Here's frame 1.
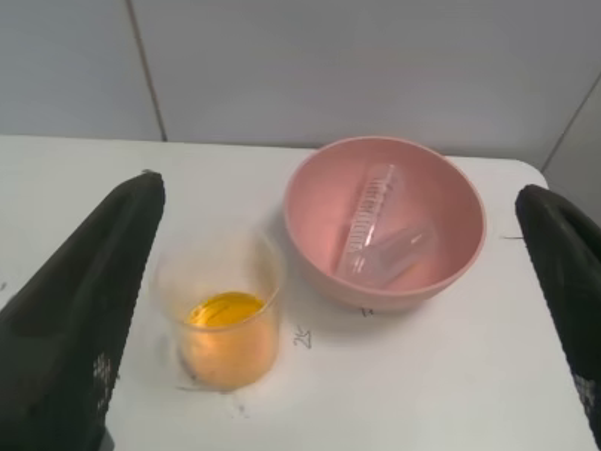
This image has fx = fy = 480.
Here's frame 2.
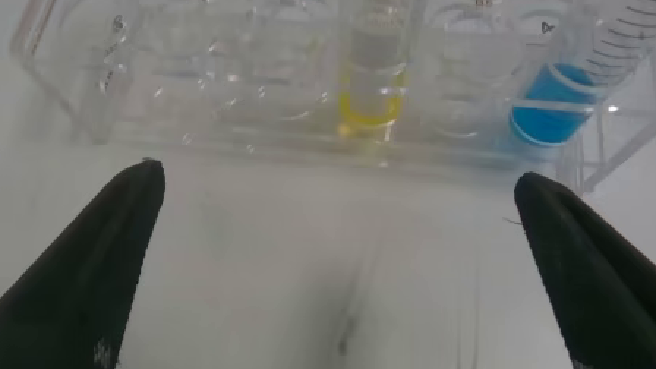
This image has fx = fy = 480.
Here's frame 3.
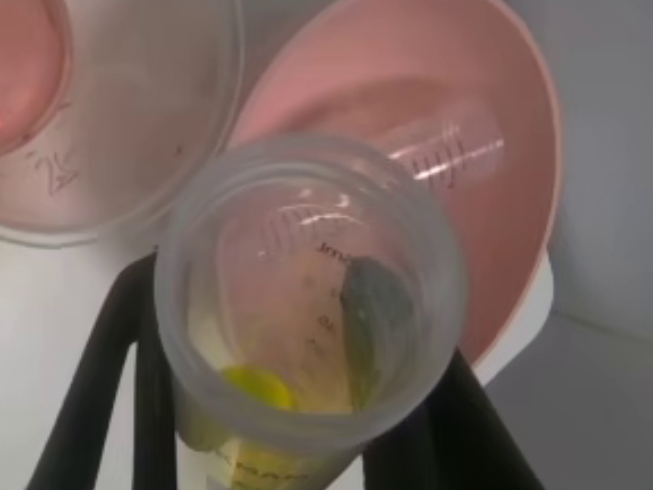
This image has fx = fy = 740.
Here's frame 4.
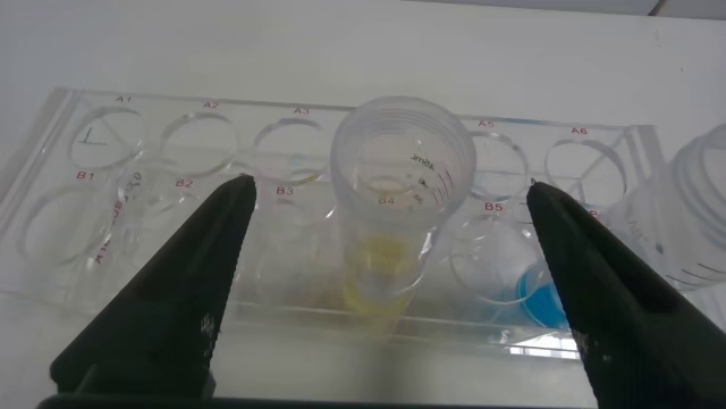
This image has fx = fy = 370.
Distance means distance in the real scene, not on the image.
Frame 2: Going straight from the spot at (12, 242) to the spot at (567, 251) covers 23.6 cm.
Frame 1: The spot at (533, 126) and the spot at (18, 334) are 49.0 cm apart.
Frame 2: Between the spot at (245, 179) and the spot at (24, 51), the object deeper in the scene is the spot at (24, 51).
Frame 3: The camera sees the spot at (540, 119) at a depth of 28.5 cm.
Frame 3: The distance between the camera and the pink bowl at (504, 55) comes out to 27.3 cm.
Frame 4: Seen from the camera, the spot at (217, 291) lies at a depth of 9.2 cm.
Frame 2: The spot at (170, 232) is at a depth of 22.0 cm.
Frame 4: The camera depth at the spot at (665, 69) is 25.8 cm.
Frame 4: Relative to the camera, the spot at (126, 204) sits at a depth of 20.5 cm.
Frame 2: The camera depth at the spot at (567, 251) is 9.9 cm.
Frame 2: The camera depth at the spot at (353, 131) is 22.4 cm.
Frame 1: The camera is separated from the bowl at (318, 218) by 40.8 cm.
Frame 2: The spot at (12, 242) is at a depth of 22.0 cm.
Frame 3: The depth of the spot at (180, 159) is 27.3 cm.
